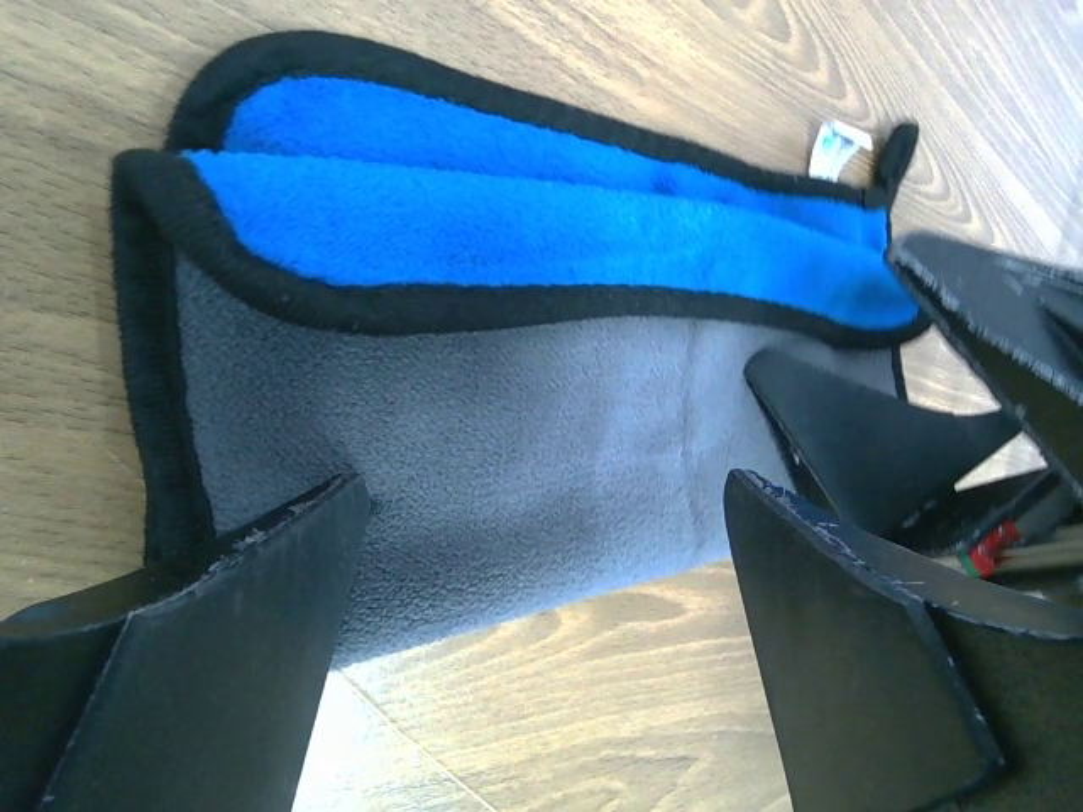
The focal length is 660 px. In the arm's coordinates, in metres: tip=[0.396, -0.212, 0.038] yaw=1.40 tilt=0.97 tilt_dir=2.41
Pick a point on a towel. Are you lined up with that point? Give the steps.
Towel: at (415, 274)
Going straight down, the gripper lands at: (488, 466)
Gap right in the picture ≈ -0.020 m
Gap up in the picture ≈ 0.046 m
Picture right, in the arm's axes = (cos(yaw), sin(yaw)) = (cos(1.40), sin(1.40)) = (0.170, 0.985)
Picture up, in the arm's axes = (-sin(yaw), cos(yaw)) = (-0.985, 0.170)
Move = gap right * picture right + gap up * picture up = -0.020 * (0.170, 0.985) + 0.046 * (-0.985, 0.170) = (-0.049, -0.012) m
New position = tip + move = (0.396, -0.212) + (-0.049, -0.012) = (0.347, -0.224) m
Length of the move = sqrt((-0.049)^2 + (-0.012)^2) = 0.050 m
Lined up (within 0.02 m)? 0.050 >= 0.02, so no
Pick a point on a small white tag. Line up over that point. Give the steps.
Small white tag: at (840, 142)
Going straight down, the gripper lands at: (488, 466)
Gap right in the picture ≈ 0.173 m
Gap up in the picture ≈ 0.108 m
Picture right, in the arm's axes = (cos(yaw), sin(yaw)) = (cos(1.40), sin(1.40)) = (0.170, 0.985)
Picture up, in the arm's axes = (-sin(yaw), cos(yaw)) = (-0.985, 0.170)
Move = gap right * picture right + gap up * picture up = 0.173 * (0.170, 0.985) + 0.108 * (-0.985, 0.170) = (-0.077, 0.189) m
New position = tip + move = (0.396, -0.212) + (-0.077, 0.189) = (0.319, -0.023) m
Length of the move = sqrt((-0.077)^2 + 0.189^2) = 0.204 m
Lined up before the move (within 0.02 m)? 0.204 >= 0.02, so no
